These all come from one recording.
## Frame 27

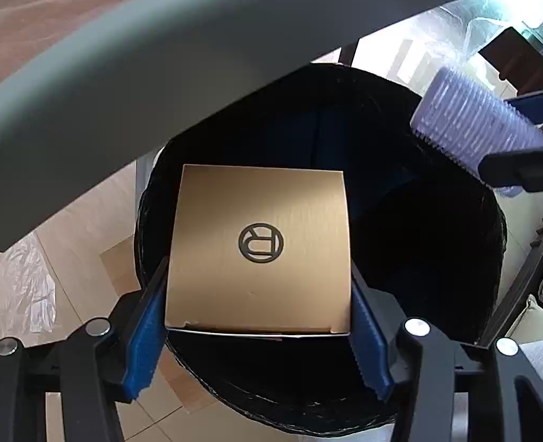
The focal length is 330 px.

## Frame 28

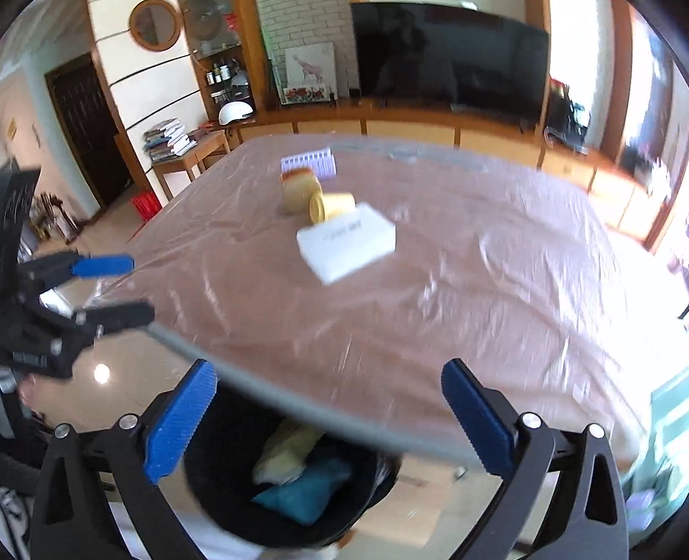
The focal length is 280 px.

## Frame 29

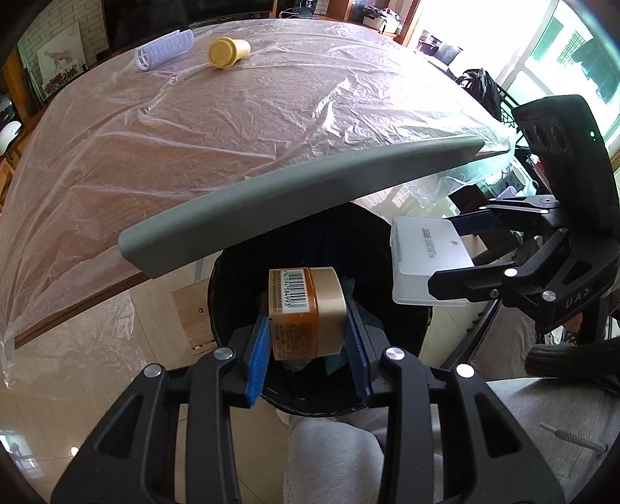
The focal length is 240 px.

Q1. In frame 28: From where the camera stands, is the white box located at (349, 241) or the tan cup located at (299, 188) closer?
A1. That would be the white box.

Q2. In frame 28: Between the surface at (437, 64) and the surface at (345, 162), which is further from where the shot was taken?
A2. The surface at (437, 64) sits farther back.

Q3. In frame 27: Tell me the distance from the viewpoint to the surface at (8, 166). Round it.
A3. Maybe 2 inches.

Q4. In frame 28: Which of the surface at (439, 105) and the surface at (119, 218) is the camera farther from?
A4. The more distant is the surface at (119, 218).

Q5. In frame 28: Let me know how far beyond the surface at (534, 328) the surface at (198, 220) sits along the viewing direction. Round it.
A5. Around 6 inches, I think.

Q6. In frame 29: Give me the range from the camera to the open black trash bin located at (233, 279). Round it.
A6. Close to 10 inches.

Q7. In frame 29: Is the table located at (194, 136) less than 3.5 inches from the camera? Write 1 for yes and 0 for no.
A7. 0

